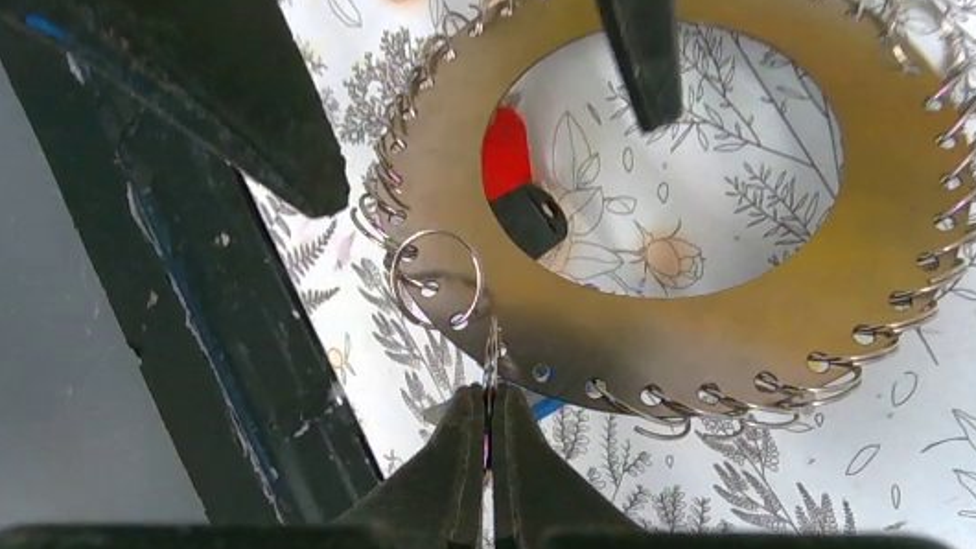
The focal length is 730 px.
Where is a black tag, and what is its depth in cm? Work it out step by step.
Position in the image: (527, 210)
Edge pixels: (512, 189), (551, 248)
Size in the image = √((551 − 512)² + (248 − 189)²) = 71 px
Actual size ≈ 2.2 cm
Depth = focal length × actual size ÷ size in the image = 730 × 2.2 ÷ 71 = 22.6 cm
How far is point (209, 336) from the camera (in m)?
0.348
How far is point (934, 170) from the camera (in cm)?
15.7
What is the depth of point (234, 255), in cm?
33.0
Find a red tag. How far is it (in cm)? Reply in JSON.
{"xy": [507, 146], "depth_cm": 22.3}
